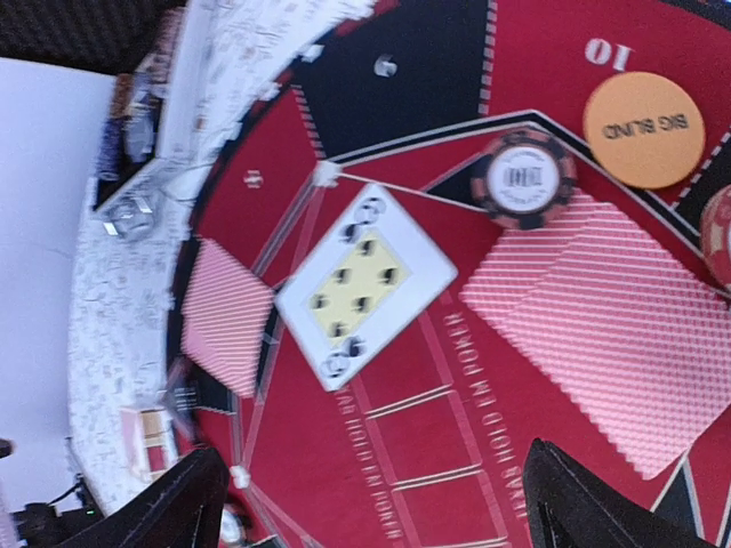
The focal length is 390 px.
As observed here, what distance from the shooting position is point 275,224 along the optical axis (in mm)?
225

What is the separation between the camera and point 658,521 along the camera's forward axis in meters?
0.048

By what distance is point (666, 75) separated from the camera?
0.361 ft

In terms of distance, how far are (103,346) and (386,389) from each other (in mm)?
419

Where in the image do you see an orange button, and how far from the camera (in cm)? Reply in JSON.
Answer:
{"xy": [643, 129], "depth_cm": 11.4}

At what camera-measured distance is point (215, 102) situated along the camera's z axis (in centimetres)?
29.2

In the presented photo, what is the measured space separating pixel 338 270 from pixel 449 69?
0.114 meters

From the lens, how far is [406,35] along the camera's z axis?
7.24 inches

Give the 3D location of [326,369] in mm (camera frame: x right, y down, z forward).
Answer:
(-21, 49, 194)

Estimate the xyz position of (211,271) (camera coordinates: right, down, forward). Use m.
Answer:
(-0.109, -0.001, 0.260)

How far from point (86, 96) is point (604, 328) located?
79.1 cm

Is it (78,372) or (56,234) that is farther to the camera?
(56,234)

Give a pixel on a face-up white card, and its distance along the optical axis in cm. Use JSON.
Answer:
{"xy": [363, 285], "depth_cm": 18.5}

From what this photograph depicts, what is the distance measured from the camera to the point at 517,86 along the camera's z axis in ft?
0.485

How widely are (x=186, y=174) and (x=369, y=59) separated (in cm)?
19.5

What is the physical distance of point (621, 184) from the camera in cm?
12.2

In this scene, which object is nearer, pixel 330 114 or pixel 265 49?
pixel 330 114

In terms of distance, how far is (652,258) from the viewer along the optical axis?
113 millimetres

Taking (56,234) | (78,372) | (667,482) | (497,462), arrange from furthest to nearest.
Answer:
(56,234)
(78,372)
(497,462)
(667,482)
